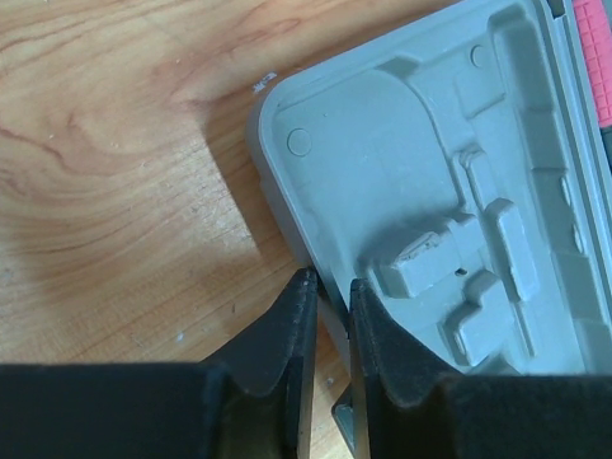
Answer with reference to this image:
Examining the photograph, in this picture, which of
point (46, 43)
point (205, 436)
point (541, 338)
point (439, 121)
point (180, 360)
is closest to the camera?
point (205, 436)

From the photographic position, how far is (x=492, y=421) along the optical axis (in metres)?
0.031

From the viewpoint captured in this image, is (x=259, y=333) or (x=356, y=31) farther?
(x=356, y=31)

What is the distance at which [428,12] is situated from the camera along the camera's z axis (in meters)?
0.174

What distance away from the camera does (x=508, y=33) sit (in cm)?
17.6

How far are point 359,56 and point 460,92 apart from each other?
5.7 cm

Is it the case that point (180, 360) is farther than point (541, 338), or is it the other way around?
point (541, 338)

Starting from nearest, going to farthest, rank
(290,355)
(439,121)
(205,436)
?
1. (205,436)
2. (290,355)
3. (439,121)

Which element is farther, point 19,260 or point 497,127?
point 497,127

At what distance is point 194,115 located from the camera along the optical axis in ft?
0.465

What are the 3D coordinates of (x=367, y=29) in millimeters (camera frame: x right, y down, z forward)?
(21, -67, 163)

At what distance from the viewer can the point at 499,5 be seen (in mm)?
161

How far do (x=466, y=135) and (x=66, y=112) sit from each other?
13.0cm

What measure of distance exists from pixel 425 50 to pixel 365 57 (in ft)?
0.079

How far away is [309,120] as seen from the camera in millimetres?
152

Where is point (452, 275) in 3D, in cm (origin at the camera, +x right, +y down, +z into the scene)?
(5.3, 1.7, 17.7)

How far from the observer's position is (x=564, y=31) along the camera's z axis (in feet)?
0.580

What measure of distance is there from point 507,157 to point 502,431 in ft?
0.582

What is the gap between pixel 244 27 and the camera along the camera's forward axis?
0.145 meters

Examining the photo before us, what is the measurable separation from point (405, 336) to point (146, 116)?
9.0 cm

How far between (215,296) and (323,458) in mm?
74

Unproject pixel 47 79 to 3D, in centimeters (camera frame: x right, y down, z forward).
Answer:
(-6.4, -3.7, 12.5)

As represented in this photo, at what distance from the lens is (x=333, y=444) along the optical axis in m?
0.178
